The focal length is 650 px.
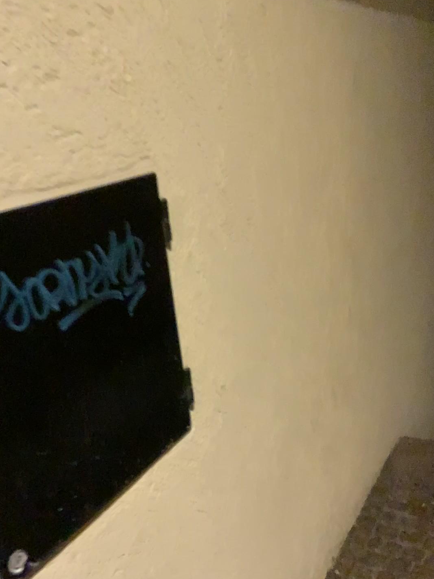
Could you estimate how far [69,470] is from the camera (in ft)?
3.25

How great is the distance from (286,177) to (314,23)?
520mm

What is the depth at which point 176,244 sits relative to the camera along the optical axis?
4.10 ft

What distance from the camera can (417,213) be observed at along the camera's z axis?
308cm

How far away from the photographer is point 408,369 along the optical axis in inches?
118

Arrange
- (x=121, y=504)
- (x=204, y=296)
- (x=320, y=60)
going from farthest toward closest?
(x=320, y=60) → (x=204, y=296) → (x=121, y=504)

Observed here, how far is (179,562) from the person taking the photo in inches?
51.1

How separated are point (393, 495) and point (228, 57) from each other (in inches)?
66.9

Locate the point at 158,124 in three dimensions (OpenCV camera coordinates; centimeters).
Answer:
(-11, -30, 118)

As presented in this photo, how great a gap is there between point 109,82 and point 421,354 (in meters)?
2.62

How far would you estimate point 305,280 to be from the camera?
6.01ft

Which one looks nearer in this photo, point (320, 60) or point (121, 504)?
point (121, 504)

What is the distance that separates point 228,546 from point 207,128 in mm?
927

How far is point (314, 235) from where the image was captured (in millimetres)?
1891

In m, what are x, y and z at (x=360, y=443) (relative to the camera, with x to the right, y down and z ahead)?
(0.51, 0.55, 2.34)

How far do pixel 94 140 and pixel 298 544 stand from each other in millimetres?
1332

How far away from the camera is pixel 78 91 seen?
99 centimetres

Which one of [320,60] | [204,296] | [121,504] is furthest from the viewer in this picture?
[320,60]

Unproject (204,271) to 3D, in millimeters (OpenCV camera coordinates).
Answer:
(-27, -36, 1349)

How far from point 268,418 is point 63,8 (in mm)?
1042

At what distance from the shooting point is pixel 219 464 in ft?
4.67

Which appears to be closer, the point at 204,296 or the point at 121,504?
the point at 121,504
